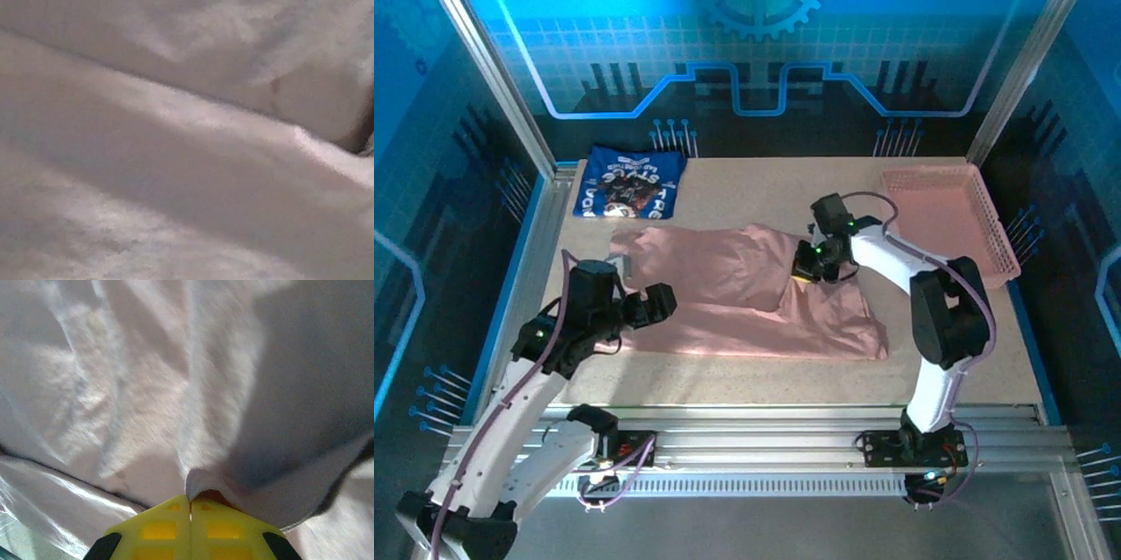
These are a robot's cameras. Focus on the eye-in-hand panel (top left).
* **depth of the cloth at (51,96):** 28 cm
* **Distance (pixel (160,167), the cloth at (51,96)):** 7 cm
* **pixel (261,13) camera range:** 36 cm
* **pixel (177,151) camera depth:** 31 cm
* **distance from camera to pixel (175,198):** 31 cm
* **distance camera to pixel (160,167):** 31 cm
